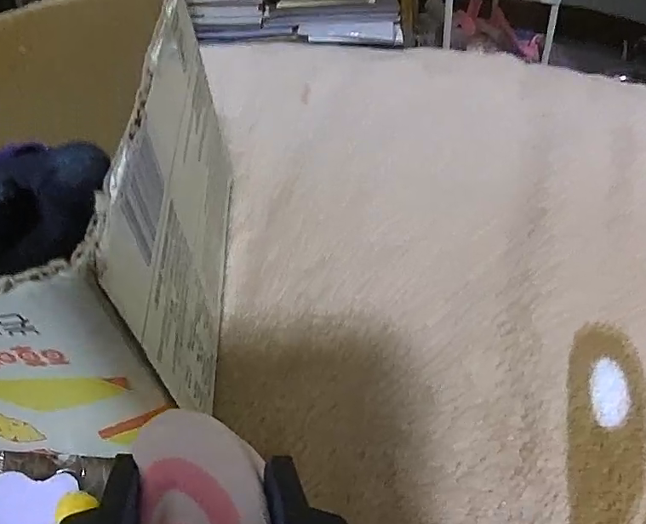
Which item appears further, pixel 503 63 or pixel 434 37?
pixel 434 37

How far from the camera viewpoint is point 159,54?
130 mm

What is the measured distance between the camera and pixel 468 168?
0.848 feet

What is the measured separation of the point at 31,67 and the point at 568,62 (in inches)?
45.41

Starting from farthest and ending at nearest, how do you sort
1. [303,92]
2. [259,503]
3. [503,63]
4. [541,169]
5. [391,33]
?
1. [391,33]
2. [503,63]
3. [303,92]
4. [541,169]
5. [259,503]

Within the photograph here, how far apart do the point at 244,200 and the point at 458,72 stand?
0.173 meters

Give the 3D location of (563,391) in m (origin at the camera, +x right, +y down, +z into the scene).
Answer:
(0.097, 0.046, 0.187)

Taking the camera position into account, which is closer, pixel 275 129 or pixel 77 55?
pixel 77 55

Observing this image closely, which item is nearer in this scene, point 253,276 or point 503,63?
point 253,276

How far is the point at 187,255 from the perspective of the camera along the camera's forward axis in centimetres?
15.4

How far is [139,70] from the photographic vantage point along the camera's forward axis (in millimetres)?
198

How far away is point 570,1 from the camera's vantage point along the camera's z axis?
108.5 centimetres

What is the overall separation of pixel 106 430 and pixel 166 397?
35 mm

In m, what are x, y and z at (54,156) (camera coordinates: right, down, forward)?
(-0.052, -0.023, 0.094)

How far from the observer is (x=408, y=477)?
171mm

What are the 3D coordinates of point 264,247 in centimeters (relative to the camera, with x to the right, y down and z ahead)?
(-2.5, -0.7, 22.9)

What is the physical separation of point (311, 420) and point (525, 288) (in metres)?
0.107

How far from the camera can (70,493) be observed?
0.147 meters

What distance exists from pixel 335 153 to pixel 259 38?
0.763 metres

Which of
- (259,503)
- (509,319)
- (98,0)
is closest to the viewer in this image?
(259,503)

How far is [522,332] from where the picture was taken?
0.665 feet

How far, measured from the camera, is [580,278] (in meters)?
0.217
